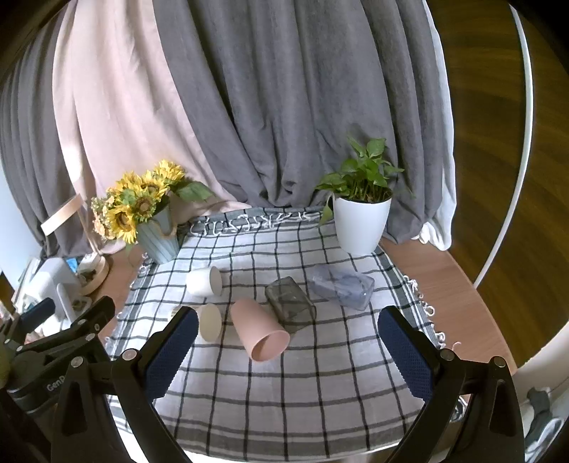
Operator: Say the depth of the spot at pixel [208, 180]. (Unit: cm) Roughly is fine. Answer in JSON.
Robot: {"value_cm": 63}
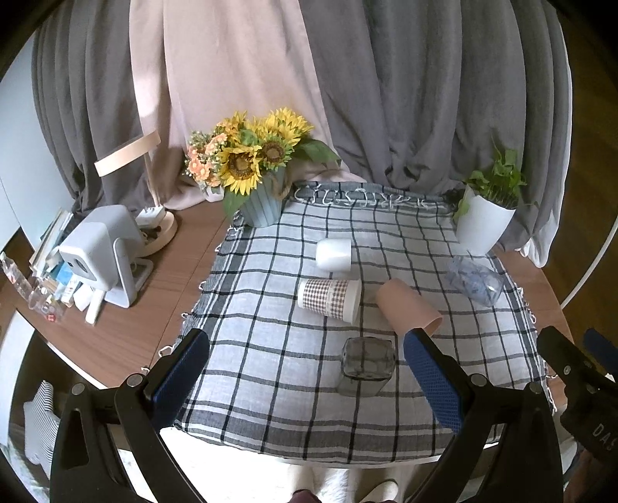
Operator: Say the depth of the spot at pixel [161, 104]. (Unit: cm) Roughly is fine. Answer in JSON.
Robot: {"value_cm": 46}
